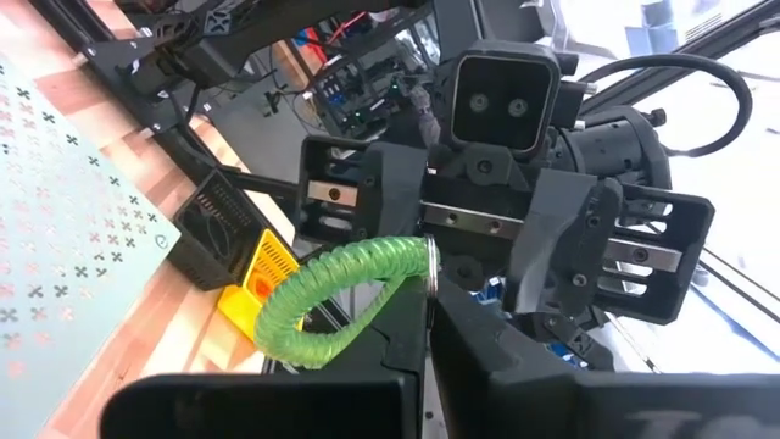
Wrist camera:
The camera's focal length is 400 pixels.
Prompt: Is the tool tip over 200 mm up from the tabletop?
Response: yes

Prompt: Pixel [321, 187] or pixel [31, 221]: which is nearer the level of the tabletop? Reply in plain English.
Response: It's pixel [31, 221].

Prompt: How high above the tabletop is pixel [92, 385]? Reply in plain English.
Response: Its height is 0 mm.

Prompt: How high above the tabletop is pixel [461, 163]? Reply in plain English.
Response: It's 340 mm up.

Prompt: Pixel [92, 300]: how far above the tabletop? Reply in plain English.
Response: It's 141 mm up.

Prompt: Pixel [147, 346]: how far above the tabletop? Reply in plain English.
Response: Its height is 0 mm.

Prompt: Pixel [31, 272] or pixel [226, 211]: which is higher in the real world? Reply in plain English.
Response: It's pixel [31, 272].

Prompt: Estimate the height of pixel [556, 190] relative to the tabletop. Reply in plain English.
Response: Its height is 366 mm.

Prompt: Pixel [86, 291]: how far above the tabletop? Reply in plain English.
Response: Its height is 142 mm.

